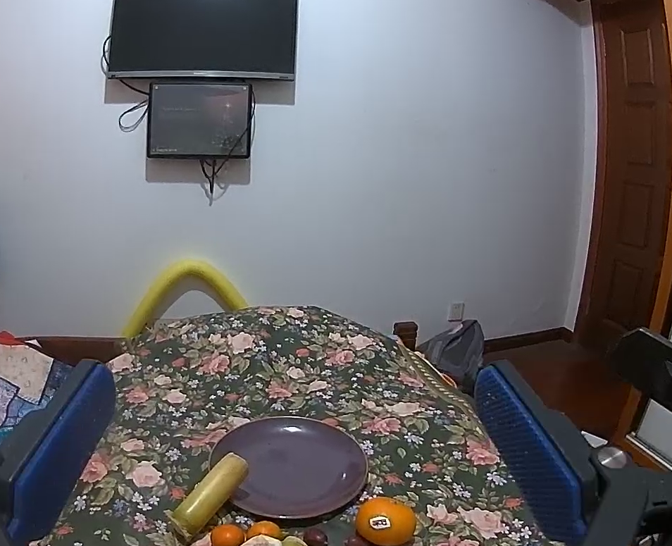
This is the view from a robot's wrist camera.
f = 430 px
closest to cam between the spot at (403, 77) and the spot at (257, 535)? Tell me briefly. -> Pretty sure it's the spot at (257, 535).
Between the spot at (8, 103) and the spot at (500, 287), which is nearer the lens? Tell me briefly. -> The spot at (8, 103).
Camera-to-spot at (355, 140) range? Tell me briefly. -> About 1.75 m from the camera.
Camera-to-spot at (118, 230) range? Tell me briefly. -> Close to 1.56 m.
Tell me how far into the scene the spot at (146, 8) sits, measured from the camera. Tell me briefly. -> Roughly 1.31 m from the viewpoint.
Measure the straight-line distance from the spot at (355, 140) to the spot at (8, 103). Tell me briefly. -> Close to 1.49 m.
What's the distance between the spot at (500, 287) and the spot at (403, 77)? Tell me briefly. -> Roughly 1.18 m in a straight line.
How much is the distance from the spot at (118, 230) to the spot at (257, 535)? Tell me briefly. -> Looks like 1.49 m.
